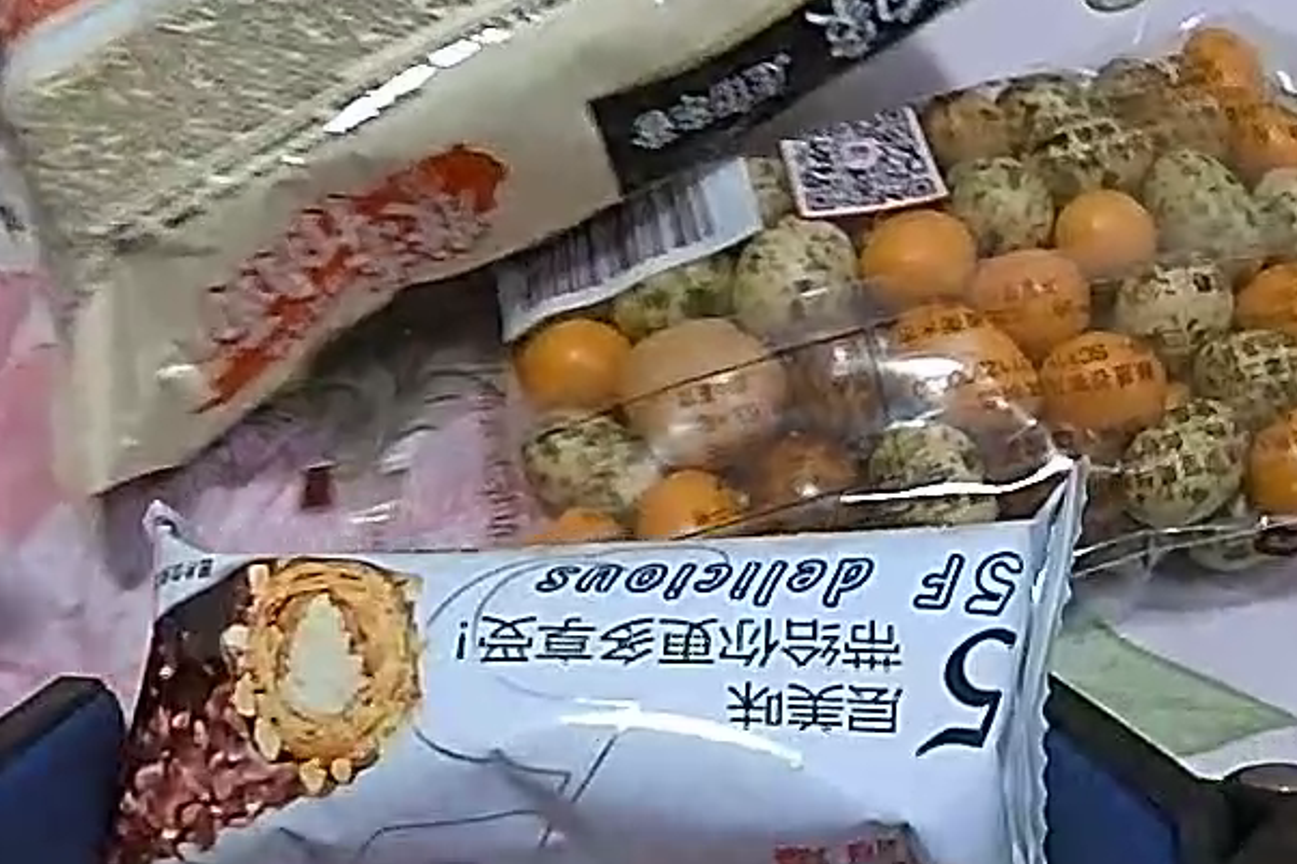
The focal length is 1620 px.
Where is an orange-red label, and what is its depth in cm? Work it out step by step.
Pixel: (367, 240)
Endpoints: (210, 338), (502, 163)
Span in the image = √((502 − 210)² + (338 − 163)²) = 340 px
Actual span ≈ 4.3 cm
Depth = focal length × actual span ÷ span in the image = 1620 × 4.3 ÷ 340 = 20.5 cm
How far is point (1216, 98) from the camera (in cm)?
21.5
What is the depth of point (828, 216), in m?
0.207
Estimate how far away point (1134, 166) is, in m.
0.208
